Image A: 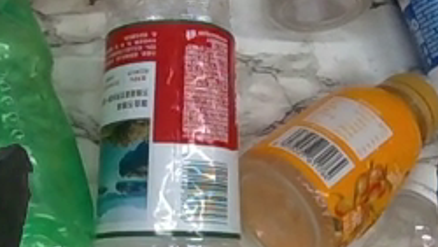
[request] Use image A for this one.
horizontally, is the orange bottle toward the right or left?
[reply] Right
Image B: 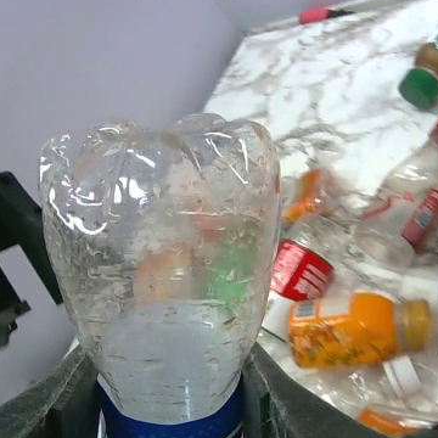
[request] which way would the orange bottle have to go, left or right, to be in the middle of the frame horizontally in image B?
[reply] Left
